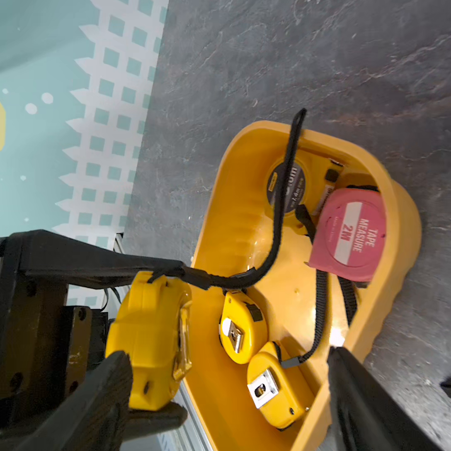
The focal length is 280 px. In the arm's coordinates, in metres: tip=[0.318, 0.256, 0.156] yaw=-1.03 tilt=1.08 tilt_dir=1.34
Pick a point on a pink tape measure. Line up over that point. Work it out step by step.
Pink tape measure: pixel (352, 224)
Where the gripper would land: (355, 340)
Error right in the image ~ -0.018 m
Error up in the image ~ 0.062 m
Image right, in the arm's axes = (cos(yaw), sin(yaw)) = (cos(-1.03), sin(-1.03)) = (0.515, -0.857)
Image up, in the arm's axes = (-sin(yaw), cos(yaw)) = (0.857, 0.515)
Move = error right * image right + error up * image up = -0.018 * (0.515, -0.857) + 0.062 * (0.857, 0.515) = (0.044, 0.047) m
Goal = tip + move = (0.318, 0.256) + (0.044, 0.047) = (0.362, 0.303) m
Length of the move = sqrt(0.044**2 + 0.047**2) = 0.064 m
Lined up to begin with (within 0.02 m)? 0.064 >= 0.02, so no
